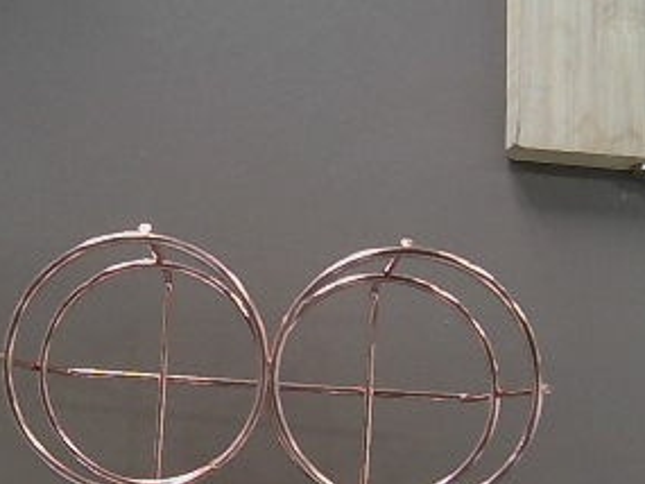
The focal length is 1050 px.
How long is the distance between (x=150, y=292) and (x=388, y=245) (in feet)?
0.375

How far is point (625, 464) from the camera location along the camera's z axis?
0.488m

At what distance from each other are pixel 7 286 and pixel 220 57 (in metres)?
0.153

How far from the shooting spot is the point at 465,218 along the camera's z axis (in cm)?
51.5

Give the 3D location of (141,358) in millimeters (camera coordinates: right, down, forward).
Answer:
(-83, 53, 475)

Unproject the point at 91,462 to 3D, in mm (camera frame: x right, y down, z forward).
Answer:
(-100, 96, 446)

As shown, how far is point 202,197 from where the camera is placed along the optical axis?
502 mm

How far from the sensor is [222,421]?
18.53 inches

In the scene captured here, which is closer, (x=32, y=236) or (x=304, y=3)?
(x=32, y=236)

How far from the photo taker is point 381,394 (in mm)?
483

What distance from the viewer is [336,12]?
539mm

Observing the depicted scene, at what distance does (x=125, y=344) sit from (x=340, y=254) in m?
0.110

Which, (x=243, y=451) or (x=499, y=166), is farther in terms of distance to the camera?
(x=499, y=166)

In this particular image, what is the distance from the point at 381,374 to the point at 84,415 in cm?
13.7

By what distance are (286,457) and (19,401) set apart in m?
0.124

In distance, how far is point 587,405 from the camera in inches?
19.46

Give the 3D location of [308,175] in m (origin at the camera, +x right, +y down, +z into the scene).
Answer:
(-0.007, -0.032, 0.512)

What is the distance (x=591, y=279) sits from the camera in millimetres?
513

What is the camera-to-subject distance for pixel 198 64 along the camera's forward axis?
52.2 centimetres

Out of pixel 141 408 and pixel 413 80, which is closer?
pixel 141 408

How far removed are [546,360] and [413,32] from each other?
17.3 centimetres

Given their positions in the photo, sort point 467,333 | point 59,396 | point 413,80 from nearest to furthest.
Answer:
point 59,396, point 467,333, point 413,80

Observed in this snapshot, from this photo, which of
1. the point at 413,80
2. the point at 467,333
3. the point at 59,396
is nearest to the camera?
the point at 59,396
